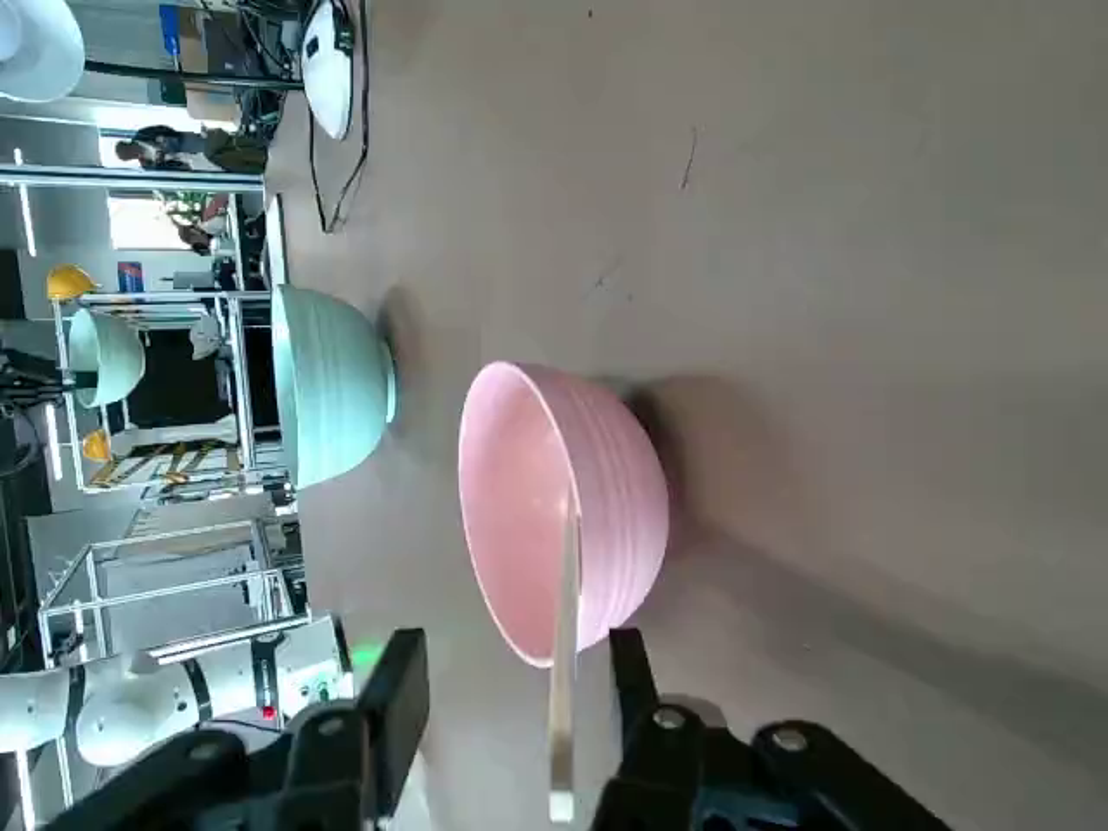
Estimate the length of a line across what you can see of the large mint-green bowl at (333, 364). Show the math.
Actual size ≈ 16.3 cm
Edge pixels: (326, 295), (345, 470)
Size in pixels = √((345 − 326)² + (470 − 295)²) = 176 px
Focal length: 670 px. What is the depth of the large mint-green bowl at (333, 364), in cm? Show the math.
Depth = focal length × actual size ÷ size in pixels = 670 × 16.3 ÷ 176 = 62.1 cm
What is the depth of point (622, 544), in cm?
22.3
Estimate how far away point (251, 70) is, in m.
1.33
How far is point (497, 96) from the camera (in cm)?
37.7
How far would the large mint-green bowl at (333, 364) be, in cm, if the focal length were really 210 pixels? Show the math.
Depth = focal length × actual size ÷ size in pixels = 210 × 16.3 ÷ 176 = 19.4 cm
